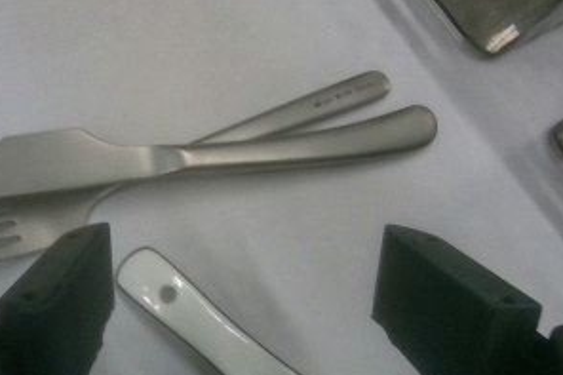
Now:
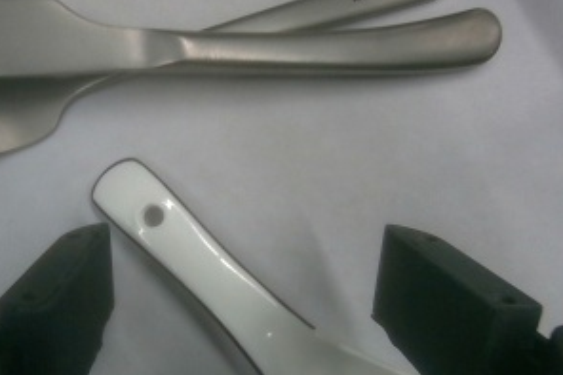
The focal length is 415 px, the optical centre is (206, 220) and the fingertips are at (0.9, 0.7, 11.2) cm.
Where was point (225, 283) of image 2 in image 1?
[229, 345]
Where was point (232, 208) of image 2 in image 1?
[232, 282]
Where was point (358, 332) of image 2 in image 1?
out of view
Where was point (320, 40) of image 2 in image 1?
[291, 141]
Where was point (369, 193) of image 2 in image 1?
[345, 260]
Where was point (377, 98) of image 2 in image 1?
[342, 181]
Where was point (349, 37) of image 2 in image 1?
[313, 137]
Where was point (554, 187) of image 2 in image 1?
[500, 242]
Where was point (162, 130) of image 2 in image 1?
[169, 222]
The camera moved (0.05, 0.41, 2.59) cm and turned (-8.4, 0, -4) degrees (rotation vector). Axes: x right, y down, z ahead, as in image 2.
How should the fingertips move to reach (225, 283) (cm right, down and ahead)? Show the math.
Match in image 1: (229, 345)
Lens distortion: small
With the camera's turn undone = (229, 345) rotated by (8.4, 0, 4) degrees = (222, 282)
Disparity in x = 222 − 225 = -3 px, too small to triangulate
Depth ≈ 10.8 cm
Right of the camera = (x − centre x) × depth / focal length = (225 − 206) × 10.8 / 415 = 0.5 cm
Down from the camera = (y − centre y) × depth / focal length = (283 − 220) × 10.8 / 415 = 1.6 cm
From the fingertips = (right, down, depth) − fingertips = (0.5, 1.6, 10.8) − (0.9, 0.7, 11.2) = (-0.4, 0.9, -0.4) cm
Would the fingertips close on that exact spot? yes
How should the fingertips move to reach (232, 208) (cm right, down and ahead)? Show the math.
Match in image 1: (232, 282)
Lens distortion: small
With the camera's turn undone = (232, 282) rotated by (8.4, 0, 4) degrees = (229, 222)
Disparity in y = 222 − 208 = 14 px
Pixels from centre = 222 − 220 = 2 px
Depth = (focal length × move down − pixels from centre × move ahead) / disparity = (415 × 0.41 − 2 × 2.59) / 14 = (170.15 − 5.18) / 14 = 164.97 / 14 = 11.8 cm
Right of the camera = (x − centre x) × depth / focal length = (232 − 206) × 11.8 / 415 = 0.7 cm
Down from the camera = (y − centre y) × depth / focal length = (208 − 220) × 11.8 / 415 = -0.3 cm
From the fingertips = (right, down, depth) − fingertips = (0.7, -0.3, 11.8) − (0.9, 0.7, 11.2) = (-0.2, -1.0, 0.6) cm
Would the fingertips close on that exact spot? maybe
